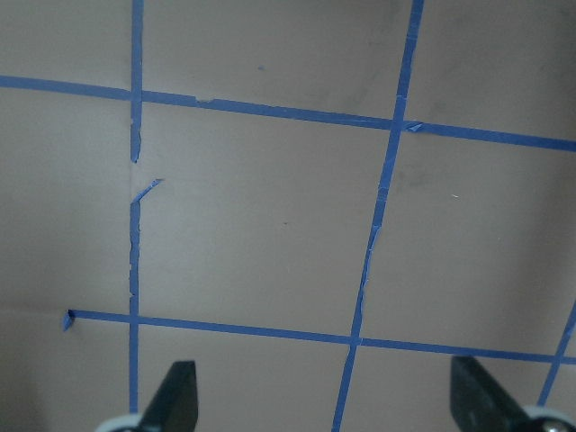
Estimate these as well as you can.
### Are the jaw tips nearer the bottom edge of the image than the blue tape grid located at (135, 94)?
yes

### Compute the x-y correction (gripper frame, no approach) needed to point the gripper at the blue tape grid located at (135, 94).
left: 6.1 in, then up: 5.7 in

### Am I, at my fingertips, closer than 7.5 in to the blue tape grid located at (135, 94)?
no

